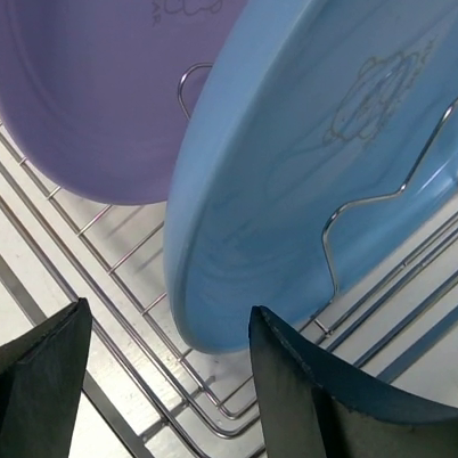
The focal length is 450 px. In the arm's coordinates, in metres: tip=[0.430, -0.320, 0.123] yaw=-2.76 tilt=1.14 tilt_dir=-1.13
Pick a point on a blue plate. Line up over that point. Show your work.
Blue plate: pixel (333, 81)
Where the gripper would land: (204, 339)
Error right in the picture ~ 0.052 m
Error up in the picture ~ 0.061 m
Picture right, in the arm's axes = (cos(yaw), sin(yaw)) = (cos(-2.76), sin(-2.76)) = (-0.928, -0.372)
Picture up, in the arm's axes = (-sin(yaw), cos(yaw)) = (0.372, -0.928)
Move = error right * picture right + error up * picture up = 0.052 * (-0.928, -0.372) + 0.061 * (0.372, -0.928) = (-0.026, -0.076) m
New position = tip + move = (0.430, -0.320) + (-0.026, -0.076) = (0.404, -0.396) m
Length of the move = sqrt((-0.026)**2 + (-0.076)**2) = 0.080 m
Lined up before the move (within 0.02 m)? 0.080 >= 0.02, so no
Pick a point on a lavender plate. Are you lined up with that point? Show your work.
Lavender plate: pixel (82, 63)
Where the gripper would land: (204, 339)
Error right in the picture ~ -0.033 m
Error up in the picture ~ 0.093 m
Picture right, in the arm's axes = (cos(yaw), sin(yaw)) = (cos(-2.76), sin(-2.76)) = (-0.928, -0.372)
Picture up, in the arm's axes = (-sin(yaw), cos(yaw)) = (0.372, -0.928)
Move = error right * picture right + error up * picture up = -0.033 * (-0.928, -0.372) + 0.093 * (0.372, -0.928) = (0.065, -0.074) m
New position = tip + move = (0.430, -0.320) + (0.065, -0.074) = (0.495, -0.394) m
Length of the move = sqrt(0.065**2 + (-0.074)**2) = 0.098 m
Lined up (within 0.02 m)? 0.098 >= 0.02, so no
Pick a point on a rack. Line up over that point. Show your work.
Rack: pixel (191, 416)
Where the gripper would land: (204, 339)
Error right in the picture ~ -0.007 m
Error up in the picture ~ -0.042 m
Picture right, in the arm's axes = (cos(yaw), sin(yaw)) = (cos(-2.76), sin(-2.76)) = (-0.928, -0.372)
Picture up, in the arm's axes = (-sin(yaw), cos(yaw)) = (0.372, -0.928)
Move = error right * picture right + error up * picture up = -0.007 * (-0.928, -0.372) + (-0.042) * (0.372, -0.928) = (-0.009, 0.042) m
New position = tip + move = (0.430, -0.320) + (-0.009, 0.042) = (0.421, -0.278) m
Length of the move = sqrt((-0.009)**2 + 0.042**2) = 0.043 m
Lined up before the move (within 0.02 m)? 0.043 >= 0.02, so no
